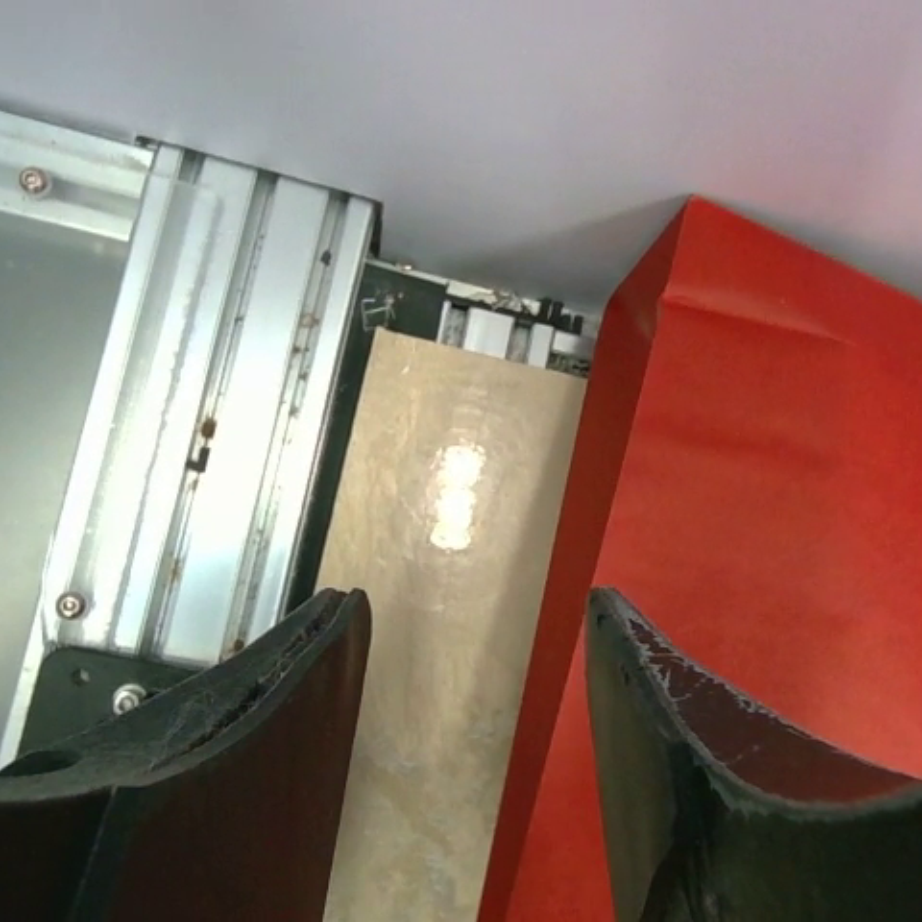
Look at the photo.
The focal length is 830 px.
Query: how much left or right till im lined up with the red paper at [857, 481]
Result: Roughly 13 cm to the right for the red paper.
Query: From the fingertips, how far forward (along the gripper axis) is the red paper?
Result: About 11 cm, forward only.
